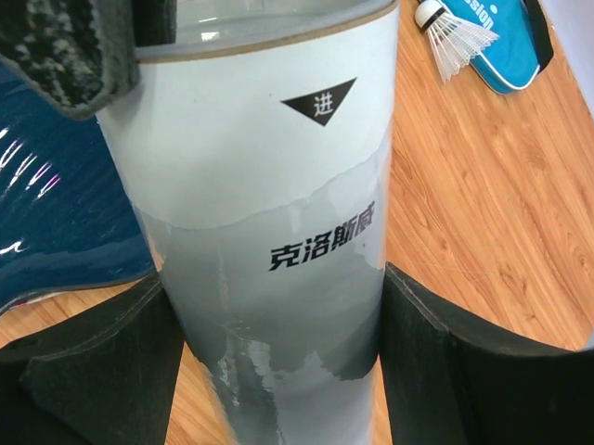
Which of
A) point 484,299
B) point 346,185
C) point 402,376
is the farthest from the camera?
point 484,299

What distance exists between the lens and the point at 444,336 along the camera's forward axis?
0.08 m

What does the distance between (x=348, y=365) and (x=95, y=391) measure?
66 mm

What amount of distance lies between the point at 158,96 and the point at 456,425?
0.251 feet

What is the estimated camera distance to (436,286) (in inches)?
16.42

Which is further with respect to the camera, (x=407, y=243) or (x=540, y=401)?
(x=407, y=243)

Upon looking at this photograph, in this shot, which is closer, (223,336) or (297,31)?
(297,31)

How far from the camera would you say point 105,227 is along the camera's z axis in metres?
0.25

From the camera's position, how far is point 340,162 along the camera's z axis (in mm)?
72

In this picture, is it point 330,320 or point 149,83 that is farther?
point 330,320

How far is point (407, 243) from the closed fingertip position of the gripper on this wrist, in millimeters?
281

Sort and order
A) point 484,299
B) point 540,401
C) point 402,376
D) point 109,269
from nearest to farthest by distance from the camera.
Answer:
point 540,401, point 402,376, point 109,269, point 484,299

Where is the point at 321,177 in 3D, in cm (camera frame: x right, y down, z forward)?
(0.4, -0.8, 7.2)

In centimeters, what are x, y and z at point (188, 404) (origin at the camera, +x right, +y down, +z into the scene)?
(-8.1, 13.7, 29.5)

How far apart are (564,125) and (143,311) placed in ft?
1.99

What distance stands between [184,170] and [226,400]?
77mm

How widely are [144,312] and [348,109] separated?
0.07 meters

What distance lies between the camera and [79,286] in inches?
9.17

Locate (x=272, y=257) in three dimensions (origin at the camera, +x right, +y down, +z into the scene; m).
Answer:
(-0.005, 0.007, 0.079)

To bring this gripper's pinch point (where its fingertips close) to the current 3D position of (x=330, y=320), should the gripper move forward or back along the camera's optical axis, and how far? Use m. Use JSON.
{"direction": "back", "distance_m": 0.052}

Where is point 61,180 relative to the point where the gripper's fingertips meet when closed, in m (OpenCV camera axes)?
(-0.135, -0.044, 0.093)

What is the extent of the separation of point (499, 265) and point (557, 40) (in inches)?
12.56

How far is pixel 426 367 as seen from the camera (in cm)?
8.7

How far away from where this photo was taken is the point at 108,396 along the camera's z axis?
0.08 meters

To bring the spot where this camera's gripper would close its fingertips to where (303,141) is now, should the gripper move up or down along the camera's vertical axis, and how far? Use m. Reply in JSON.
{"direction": "up", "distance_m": 0.031}

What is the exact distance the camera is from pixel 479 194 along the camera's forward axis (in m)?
0.45

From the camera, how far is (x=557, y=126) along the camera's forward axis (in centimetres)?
52.8
